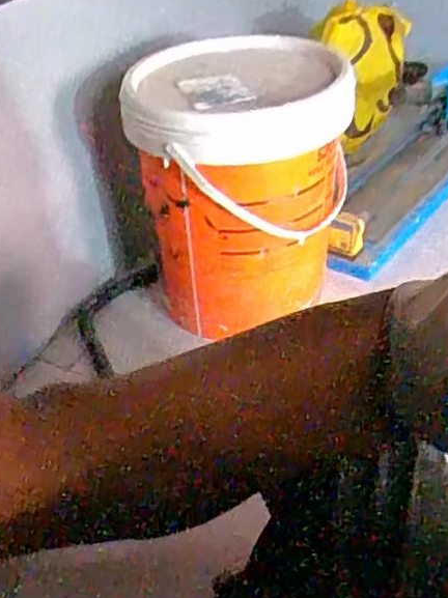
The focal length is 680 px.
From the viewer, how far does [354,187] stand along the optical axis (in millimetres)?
1391

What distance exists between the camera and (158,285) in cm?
109.7

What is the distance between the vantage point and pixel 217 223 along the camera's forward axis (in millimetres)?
908

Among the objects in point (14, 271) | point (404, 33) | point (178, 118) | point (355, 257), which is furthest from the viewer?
point (404, 33)

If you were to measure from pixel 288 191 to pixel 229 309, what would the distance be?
18.7 centimetres

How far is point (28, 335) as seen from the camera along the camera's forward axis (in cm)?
114.2

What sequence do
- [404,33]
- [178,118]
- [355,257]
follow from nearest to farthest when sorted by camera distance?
[178,118] < [355,257] < [404,33]

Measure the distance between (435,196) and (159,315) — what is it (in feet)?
2.01

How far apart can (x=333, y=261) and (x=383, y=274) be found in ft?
0.28

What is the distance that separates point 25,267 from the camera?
106.8 centimetres

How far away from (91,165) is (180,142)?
15.6cm

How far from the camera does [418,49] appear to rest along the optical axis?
1498 mm

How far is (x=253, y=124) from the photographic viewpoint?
83.4 cm

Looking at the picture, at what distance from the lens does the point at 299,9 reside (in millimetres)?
1465

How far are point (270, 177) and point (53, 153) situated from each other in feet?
0.95

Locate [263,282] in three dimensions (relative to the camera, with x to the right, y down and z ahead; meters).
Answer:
(0.056, -0.023, 0.974)

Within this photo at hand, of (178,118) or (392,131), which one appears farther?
(392,131)

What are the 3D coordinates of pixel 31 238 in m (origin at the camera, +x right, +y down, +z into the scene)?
(-0.295, -0.093, 1.036)

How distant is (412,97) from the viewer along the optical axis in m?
1.45

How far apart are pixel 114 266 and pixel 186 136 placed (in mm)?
309

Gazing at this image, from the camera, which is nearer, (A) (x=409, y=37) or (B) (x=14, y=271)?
(B) (x=14, y=271)

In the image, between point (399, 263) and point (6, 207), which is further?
point (399, 263)

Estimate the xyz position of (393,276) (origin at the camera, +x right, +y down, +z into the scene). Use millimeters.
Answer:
(285, -37, 1178)
